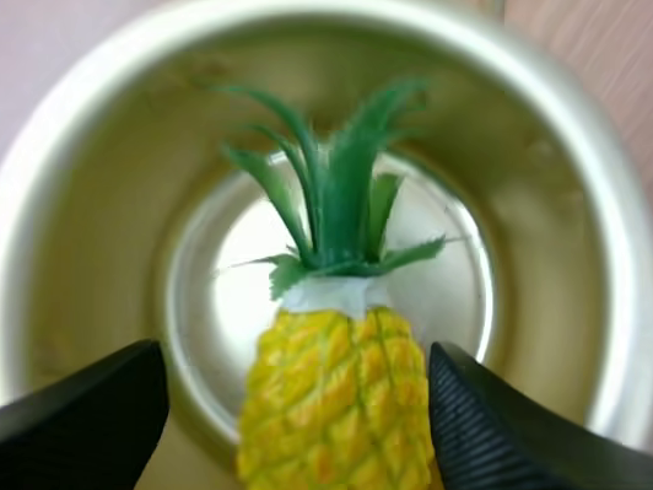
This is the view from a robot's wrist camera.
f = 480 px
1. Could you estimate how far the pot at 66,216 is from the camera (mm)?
128mm.
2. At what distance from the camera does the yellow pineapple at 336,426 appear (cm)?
11.0cm.
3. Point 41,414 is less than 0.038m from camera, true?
No.
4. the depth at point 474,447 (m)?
0.083m.
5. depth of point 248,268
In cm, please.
16.4cm.
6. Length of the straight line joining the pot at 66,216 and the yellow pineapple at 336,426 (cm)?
8.8cm.
